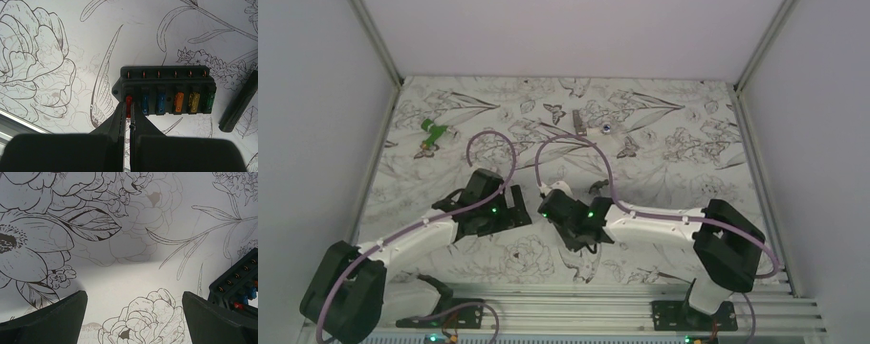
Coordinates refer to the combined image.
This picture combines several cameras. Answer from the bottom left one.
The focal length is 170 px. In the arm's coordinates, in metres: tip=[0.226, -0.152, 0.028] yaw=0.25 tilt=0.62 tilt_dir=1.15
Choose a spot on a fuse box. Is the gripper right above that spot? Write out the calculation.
Fuse box: pixel (243, 288)
Spot straight below the gripper: (119, 283)
Gap right in the image ~ 0.162 m
Gap up in the image ~ -0.028 m
Image right, in the arm's axes = (cos(yaw), sin(yaw)) = (cos(0.25), sin(0.25)) = (0.969, 0.247)
Image up, in the arm's axes = (-sin(yaw), cos(yaw)) = (-0.247, 0.969)
Move = gap right * image right + gap up * image up = 0.162 * (0.969, 0.247) + (-0.028) * (-0.247, 0.969) = (0.164, 0.013) m
Target = tip + move = (0.226, -0.152) + (0.164, 0.013) = (0.390, -0.139) m
Length of the move = sqrt(0.164**2 + 0.013**2) = 0.165 m
Lined up (within 0.02 m)? 0.165 >= 0.02, so no
